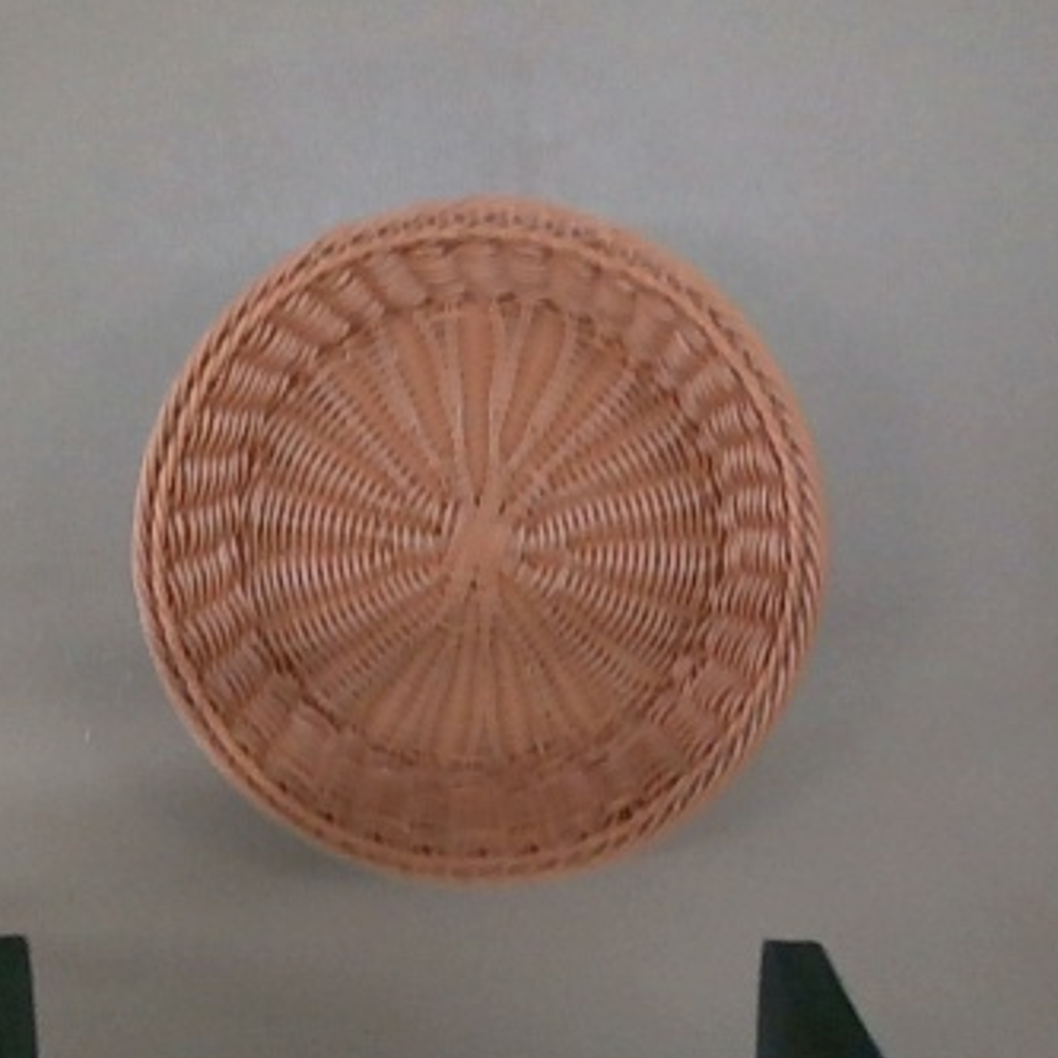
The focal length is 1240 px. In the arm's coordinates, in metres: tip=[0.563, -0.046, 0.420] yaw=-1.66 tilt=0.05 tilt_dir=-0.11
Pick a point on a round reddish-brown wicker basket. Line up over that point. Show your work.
Round reddish-brown wicker basket: at (484, 529)
Where the gripper would land: (465, 571)
Gap right in the picture ≈ 0.009 m
Gap up in the picture ≈ 0.020 m
Picture right, in the arm's axes = (cos(yaw), sin(yaw)) = (cos(-1.66), sin(-1.66)) = (-0.089, -0.996)
Picture up, in the arm's axes = (-sin(yaw), cos(yaw)) = (0.996, -0.089)
Move = gap right × picture right + gap up × picture up = 0.009 × (-0.089, -0.996) + 0.020 × (0.996, -0.089) = (0.019, -0.011) m
Target = tip + move = (0.563, -0.046) + (0.019, -0.011) = (0.582, -0.057) m
Distance to move = √(0.019² + (-0.011)²) = 0.022 m
Lined up before the move (within 0.02 m)? 0.022 ≥ 0.02, so no
